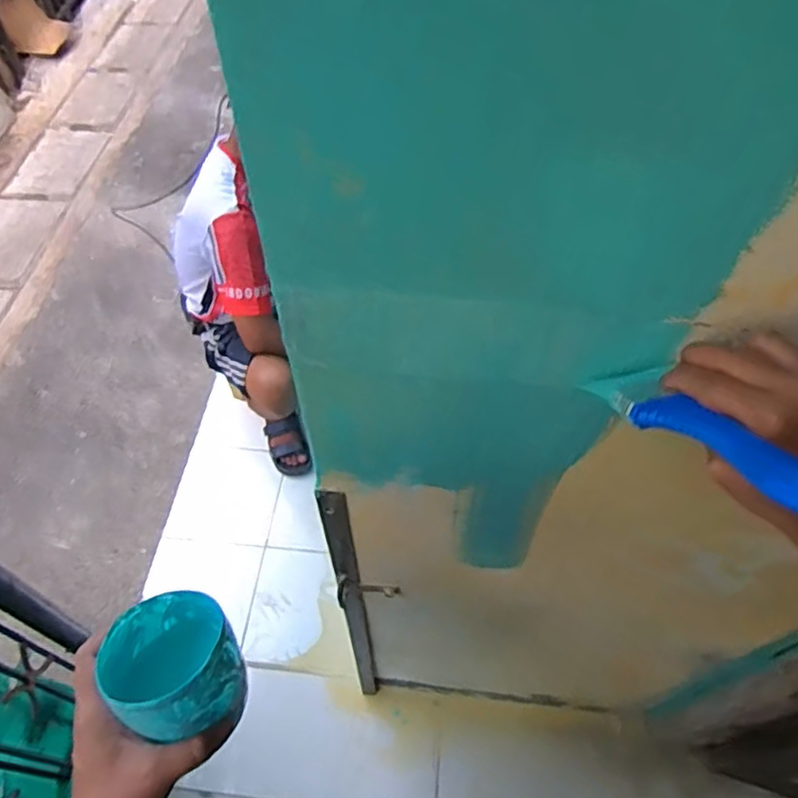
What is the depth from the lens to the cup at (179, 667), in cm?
45.2
